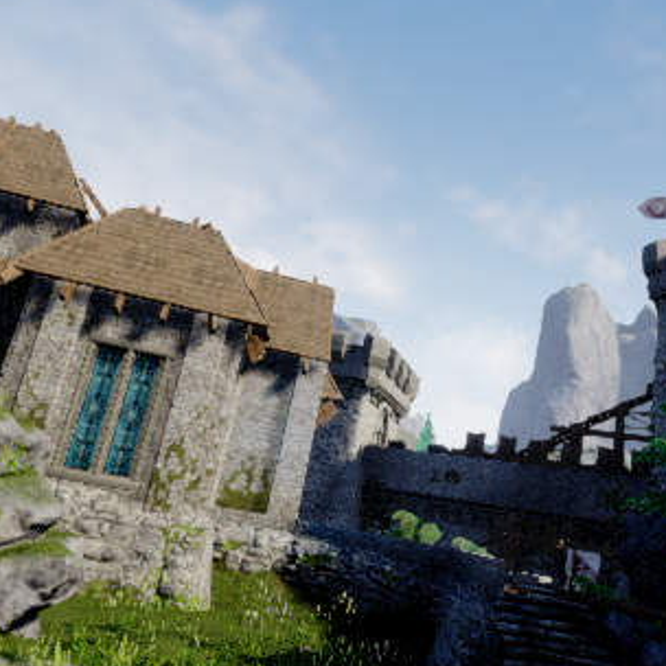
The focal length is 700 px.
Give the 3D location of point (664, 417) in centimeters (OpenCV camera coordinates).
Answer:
(1779, 453, 3566)

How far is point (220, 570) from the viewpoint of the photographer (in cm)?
2070

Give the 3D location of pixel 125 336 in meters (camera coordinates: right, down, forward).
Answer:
(-5.71, 0.08, 20.78)

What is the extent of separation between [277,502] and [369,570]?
5020mm

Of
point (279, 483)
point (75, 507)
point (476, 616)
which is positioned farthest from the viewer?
point (279, 483)

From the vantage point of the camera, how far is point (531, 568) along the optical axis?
39211mm

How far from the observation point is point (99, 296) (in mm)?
20856

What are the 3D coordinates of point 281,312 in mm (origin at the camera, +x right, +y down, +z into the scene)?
(-1678, -749, 25393)

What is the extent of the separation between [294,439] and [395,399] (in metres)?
27.0

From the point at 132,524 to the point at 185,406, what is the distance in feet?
11.0

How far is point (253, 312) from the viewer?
2134 cm

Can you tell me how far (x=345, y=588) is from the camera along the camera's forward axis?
1956cm

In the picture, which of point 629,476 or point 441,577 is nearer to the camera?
point 441,577

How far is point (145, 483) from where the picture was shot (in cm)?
2010

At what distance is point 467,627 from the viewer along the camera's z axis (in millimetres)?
14617

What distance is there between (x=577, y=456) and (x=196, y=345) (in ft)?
90.4

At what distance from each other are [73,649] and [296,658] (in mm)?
4279

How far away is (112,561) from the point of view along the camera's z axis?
1921cm

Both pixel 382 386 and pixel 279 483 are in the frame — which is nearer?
pixel 279 483

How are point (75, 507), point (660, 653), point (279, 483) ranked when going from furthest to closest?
point (279, 483) → point (75, 507) → point (660, 653)

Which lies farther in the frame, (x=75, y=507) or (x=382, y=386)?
(x=382, y=386)

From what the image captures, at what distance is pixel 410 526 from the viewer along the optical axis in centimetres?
2128

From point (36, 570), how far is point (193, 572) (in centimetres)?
704
